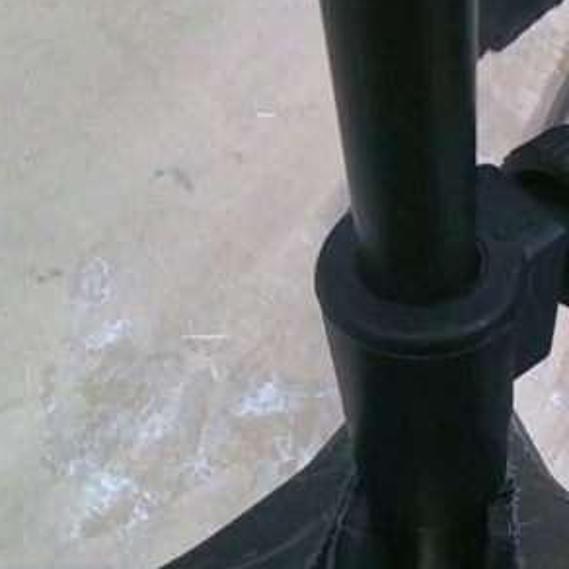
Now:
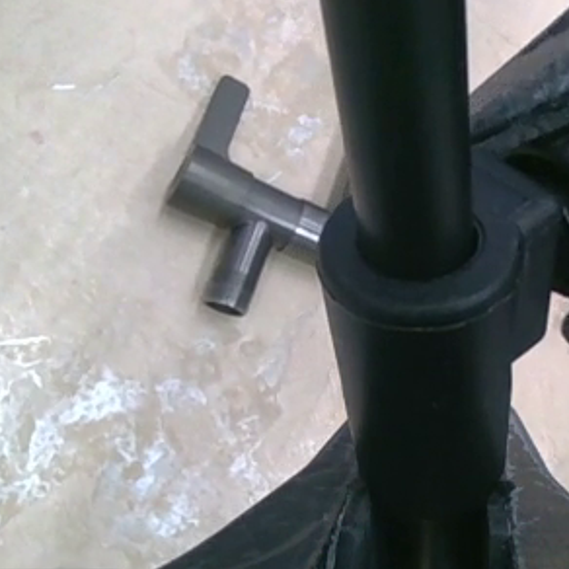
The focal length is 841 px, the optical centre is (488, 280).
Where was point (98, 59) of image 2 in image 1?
[298, 92]
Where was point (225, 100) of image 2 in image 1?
hidden
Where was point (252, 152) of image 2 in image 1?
hidden
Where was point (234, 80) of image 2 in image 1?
hidden
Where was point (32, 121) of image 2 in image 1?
[237, 144]
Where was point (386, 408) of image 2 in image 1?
on the gripper
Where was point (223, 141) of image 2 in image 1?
hidden
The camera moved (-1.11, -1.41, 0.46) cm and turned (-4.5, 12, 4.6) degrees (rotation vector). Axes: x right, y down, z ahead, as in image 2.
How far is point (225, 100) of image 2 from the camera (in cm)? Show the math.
In image 1: hidden, so can't triangulate
Depth ≈ 39.8 cm
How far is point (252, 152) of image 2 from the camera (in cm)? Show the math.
In image 1: hidden, so can't triangulate
Depth ≈ 40.8 cm
